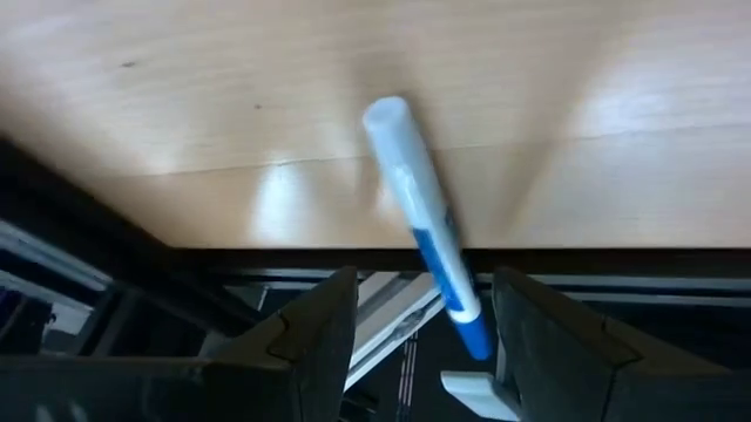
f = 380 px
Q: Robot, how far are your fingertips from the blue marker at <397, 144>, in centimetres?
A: 4.9 centimetres
